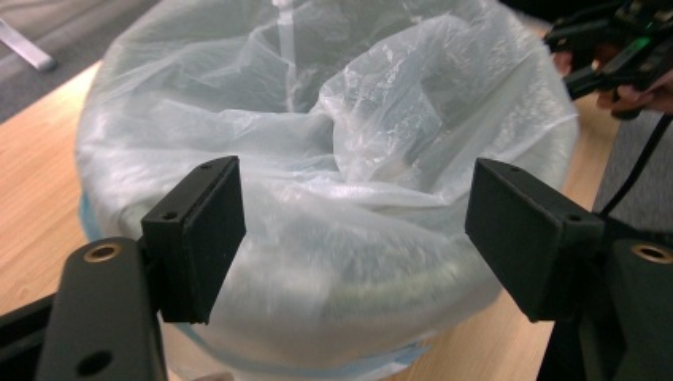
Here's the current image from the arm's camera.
### Find the depth of the spot at pixel (x=59, y=162). Don't use digits.
thirty-seven centimetres

### please estimate depth for the spot at pixel (x=586, y=180)
Don't use digits.
thirty-seven centimetres

### How far from the camera would you say the spot at pixel (x=224, y=257) is? Don't use digits.
nine centimetres

### How far does the camera sit from the spot at pixel (x=570, y=245)? Don't use digits.
seven centimetres

### Which is the more distant of the spot at pixel (x=42, y=65) and the spot at pixel (x=519, y=318)?
the spot at pixel (x=42, y=65)

### Please tell me the depth of the spot at pixel (x=208, y=223) as seen from the camera. Don't use digits.
eight centimetres

### What distance is there between the spot at pixel (x=208, y=223) and the spot at pixel (x=42, y=65)? Don't use digits.
one hundred seventy centimetres

